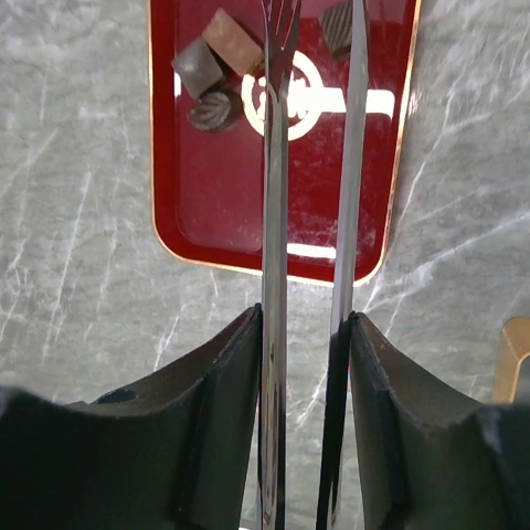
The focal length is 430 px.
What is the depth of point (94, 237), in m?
0.349
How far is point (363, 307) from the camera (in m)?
0.317
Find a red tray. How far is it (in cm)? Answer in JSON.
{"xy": [207, 176], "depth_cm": 31.1}
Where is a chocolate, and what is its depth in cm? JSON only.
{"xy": [231, 43], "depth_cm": 26.4}
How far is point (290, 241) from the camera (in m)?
0.311
